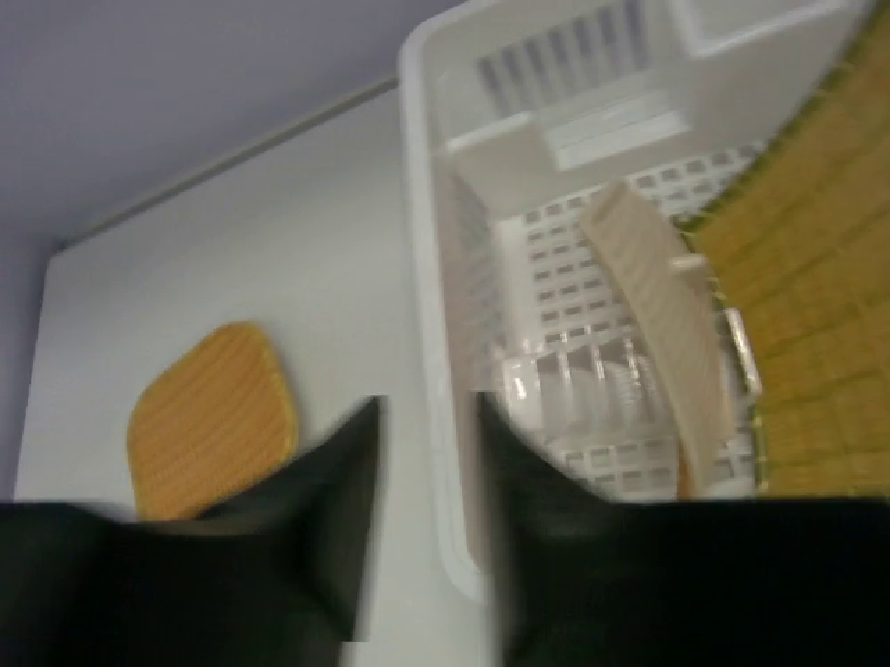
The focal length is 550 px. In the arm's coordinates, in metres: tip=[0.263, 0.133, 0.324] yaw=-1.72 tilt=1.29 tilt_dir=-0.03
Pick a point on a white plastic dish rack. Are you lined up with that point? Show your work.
White plastic dish rack: at (533, 125)
Going straight down, the gripper lands at: (605, 503)
Offset right in the image ≈ -0.007 m
Offset up in the image ≈ 0.267 m
Image right, in the arm's axes = (cos(yaw), sin(yaw)) = (cos(-1.72), sin(-1.72)) = (-0.149, -0.989)
Image up, in the arm's axes = (-sin(yaw), cos(yaw)) = (0.989, -0.149)
Move = offset right * image right + offset up * image up = -0.007 * (-0.149, -0.989) + 0.267 * (0.989, -0.149) = (0.265, -0.033) m
New position = tip + move = (0.263, 0.133) + (0.265, -0.033) = (0.528, 0.100) m
Distance to move = sqrt(0.265^2 + (-0.033)^2) = 0.267 m
Lined up (within 0.02 m)? 0.267 >= 0.02, so no
